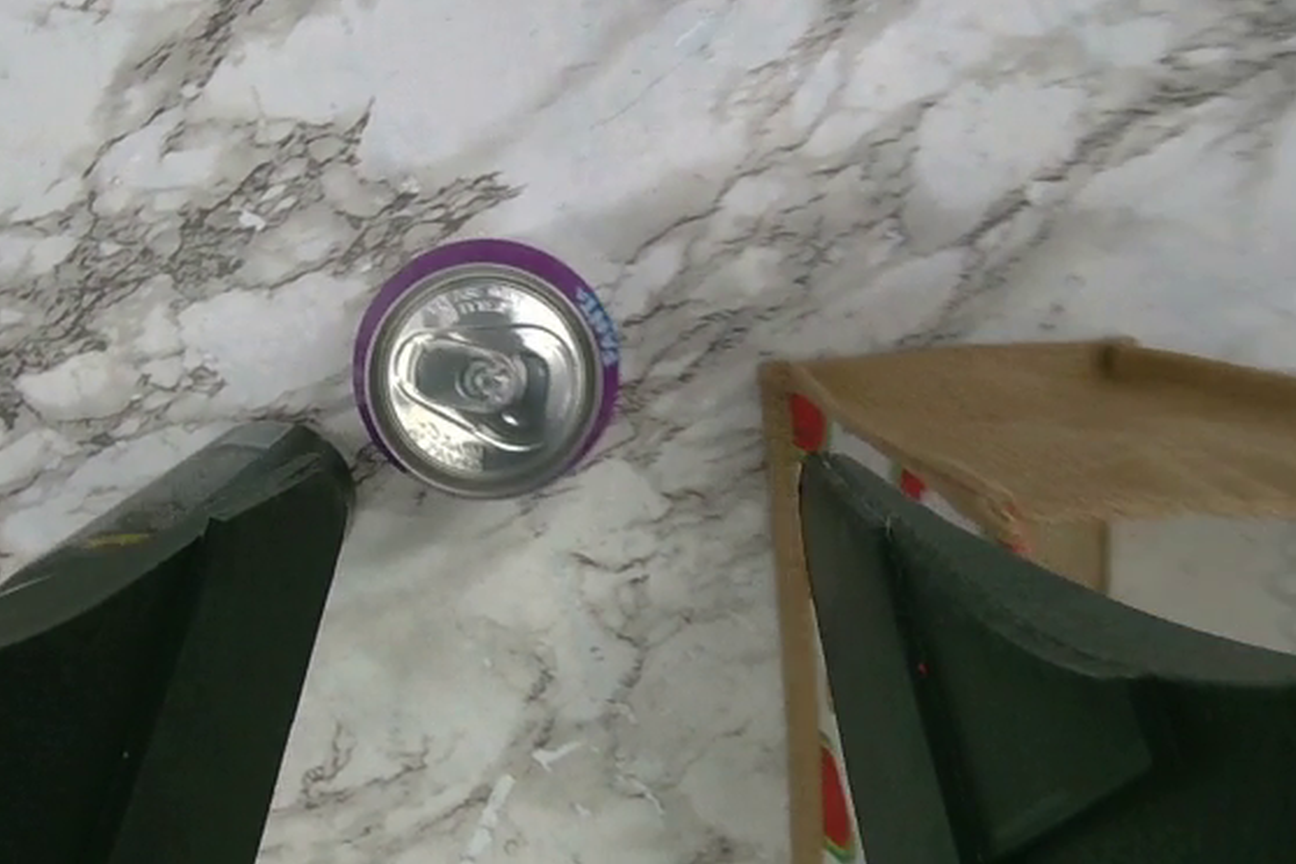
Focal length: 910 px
The span of the can at <488, 347> from edge to edge is 62 millimeters.
From the viewpoint of this photo, the bag at <1039, 447> is 223 millimeters away.
The camera sees the can at <488, 347> at a depth of 209 millimeters.
